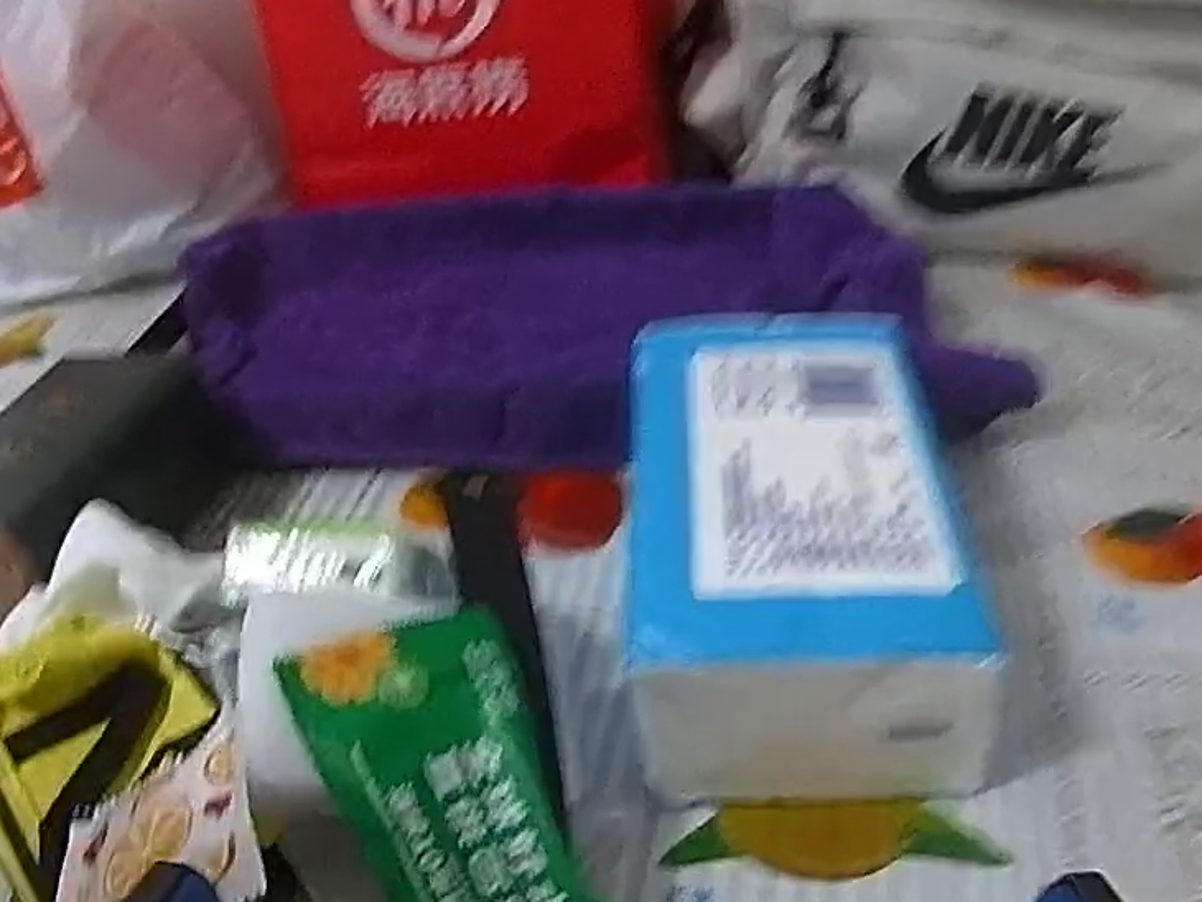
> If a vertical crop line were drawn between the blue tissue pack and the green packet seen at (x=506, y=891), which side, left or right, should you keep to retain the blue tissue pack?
Right.
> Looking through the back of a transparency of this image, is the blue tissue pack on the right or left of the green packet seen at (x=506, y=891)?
Left.
